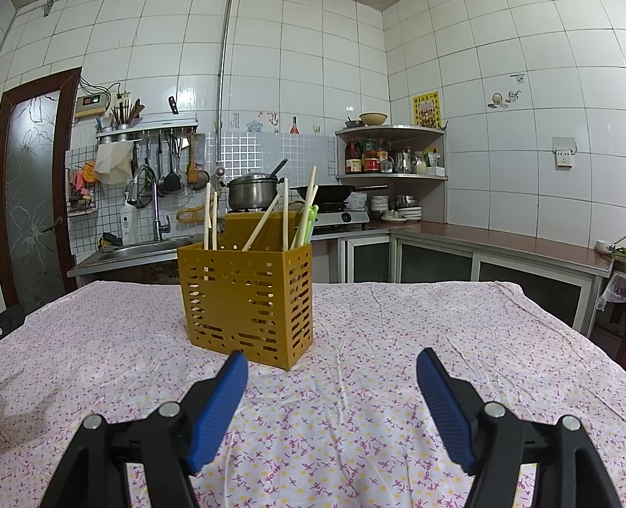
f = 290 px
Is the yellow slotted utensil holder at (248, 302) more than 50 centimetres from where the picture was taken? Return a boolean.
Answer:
false
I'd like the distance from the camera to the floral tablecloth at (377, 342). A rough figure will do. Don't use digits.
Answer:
thirty-five centimetres
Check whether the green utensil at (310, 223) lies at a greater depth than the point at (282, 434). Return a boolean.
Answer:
true
